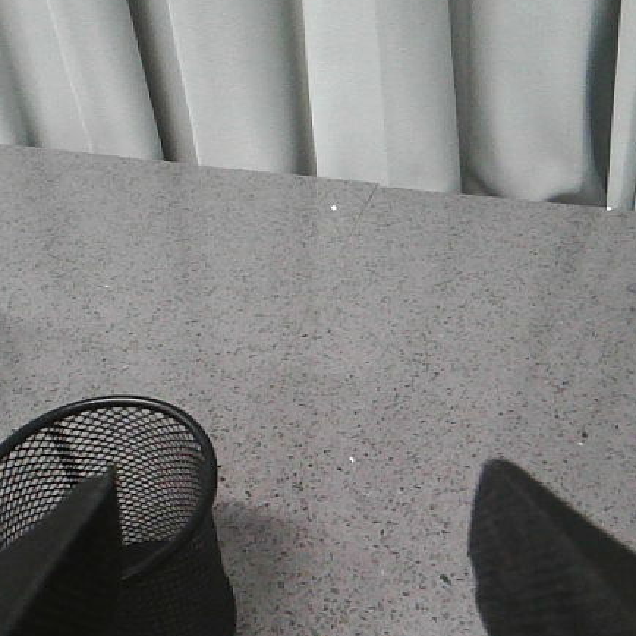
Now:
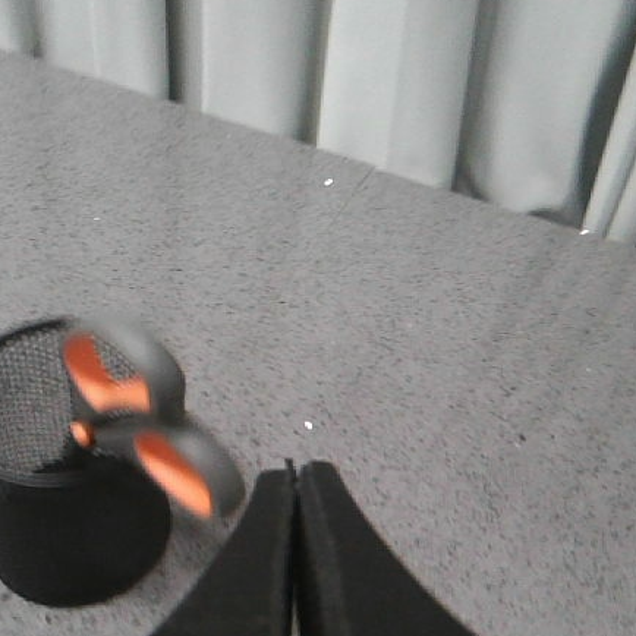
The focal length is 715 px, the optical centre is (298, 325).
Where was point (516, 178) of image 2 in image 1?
[526, 167]
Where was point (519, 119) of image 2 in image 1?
[517, 107]
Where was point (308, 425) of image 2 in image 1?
[351, 460]
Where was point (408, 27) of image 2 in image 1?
[385, 38]
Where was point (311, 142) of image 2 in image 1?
[309, 174]
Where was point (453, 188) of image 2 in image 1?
[463, 190]
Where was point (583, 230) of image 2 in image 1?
[608, 207]
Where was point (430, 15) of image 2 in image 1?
[404, 22]
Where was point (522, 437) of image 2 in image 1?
[584, 434]
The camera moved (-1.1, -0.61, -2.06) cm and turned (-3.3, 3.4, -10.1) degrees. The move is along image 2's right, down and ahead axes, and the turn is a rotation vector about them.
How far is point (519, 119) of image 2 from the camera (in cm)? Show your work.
Same point in image 1: (517, 107)
Lens distortion: small
Without the rotation = (517, 107) rotated by (3.3, -3.4, 10.1) degrees = (513, 104)
Shift in y = 104 - 119 = -15 px
Pixels from centre = 104 - 325 = -221 px
Depth = (focal length * move down - pixels from centre * move ahead) / shift = (715 * (-0.61) - (-221) * (-2.06)) / (-15) = (-436.15 - 455.26) / (-15) = -891.41 / (-15) = 59.4 cm
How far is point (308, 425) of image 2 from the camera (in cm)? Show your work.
Same point in image 1: (351, 460)
Lens distortion: small
Without the rotation = (351, 460) rotated by (3.3, -3.4, 10.1) degrees = (288, 421)
Shift in x = 288 - 308 = -20 px
Pixels from centre = 288 - 298 = -10 px
Depth = (focal length * move right - pixels from centre * move ahead) / shift = (715 * (-1.1) - (-10) * (-2.06)) / (-20) = (-786.5 - 20.6) / (-20) = -807.1 / (-20) = 40.4 cm
